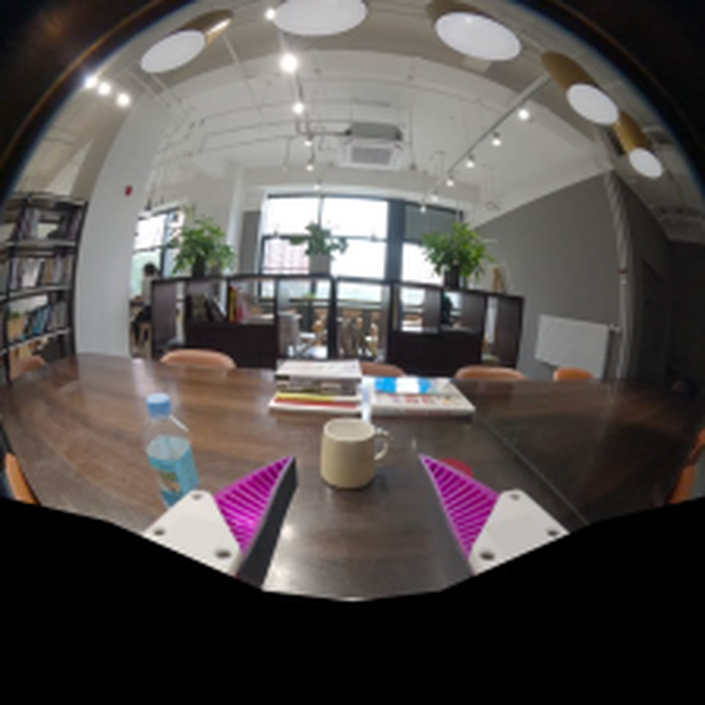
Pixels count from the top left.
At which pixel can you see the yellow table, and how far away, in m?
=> I can't tell, because I don't see any yellow table.
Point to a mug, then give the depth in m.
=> (x=350, y=451), 0.38 meters
